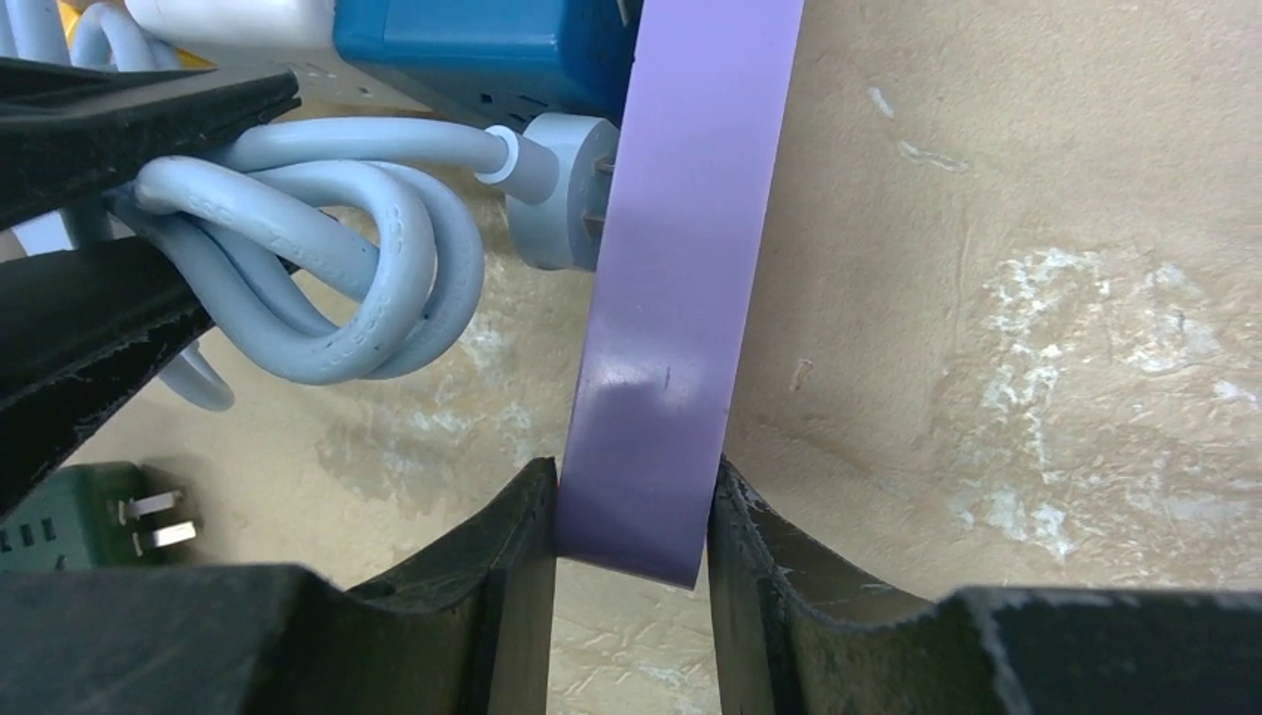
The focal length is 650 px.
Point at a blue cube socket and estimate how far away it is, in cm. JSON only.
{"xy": [497, 60], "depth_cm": 12.9}
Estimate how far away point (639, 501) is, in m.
0.126
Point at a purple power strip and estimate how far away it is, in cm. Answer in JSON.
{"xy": [716, 45], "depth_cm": 12.1}
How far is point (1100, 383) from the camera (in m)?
0.151
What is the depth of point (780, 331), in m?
0.178
